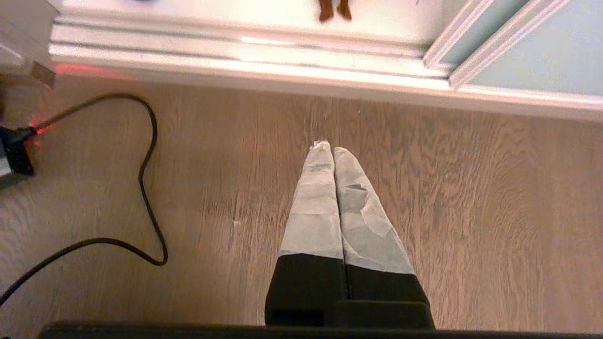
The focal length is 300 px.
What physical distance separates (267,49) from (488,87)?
44.2 centimetres

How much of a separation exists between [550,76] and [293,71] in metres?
0.47

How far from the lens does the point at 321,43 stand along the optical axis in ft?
1.99

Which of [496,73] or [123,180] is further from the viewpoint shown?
[123,180]

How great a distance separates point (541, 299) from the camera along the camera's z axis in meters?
0.62

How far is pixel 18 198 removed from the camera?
60.8cm

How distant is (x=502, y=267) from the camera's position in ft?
2.06

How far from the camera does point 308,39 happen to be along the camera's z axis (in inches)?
23.88

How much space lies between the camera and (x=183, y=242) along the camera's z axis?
1.993 feet

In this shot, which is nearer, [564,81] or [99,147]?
[564,81]

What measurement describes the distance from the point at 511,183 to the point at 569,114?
0.21 metres

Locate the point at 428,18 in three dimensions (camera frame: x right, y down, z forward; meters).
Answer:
(0.259, -0.313, 0.614)

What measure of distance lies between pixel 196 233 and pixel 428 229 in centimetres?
47.9

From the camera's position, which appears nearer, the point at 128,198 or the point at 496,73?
the point at 496,73

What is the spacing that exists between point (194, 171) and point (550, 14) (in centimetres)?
63.3

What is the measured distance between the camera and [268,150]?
0.64m

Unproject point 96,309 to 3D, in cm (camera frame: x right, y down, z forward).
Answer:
(-39.9, 26.8, 58.1)

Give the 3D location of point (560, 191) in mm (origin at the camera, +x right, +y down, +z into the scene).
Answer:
(569, 44, 657)

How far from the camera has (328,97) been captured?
2.181 ft

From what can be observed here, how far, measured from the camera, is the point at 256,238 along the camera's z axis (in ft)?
2.02

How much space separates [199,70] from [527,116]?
2.379ft
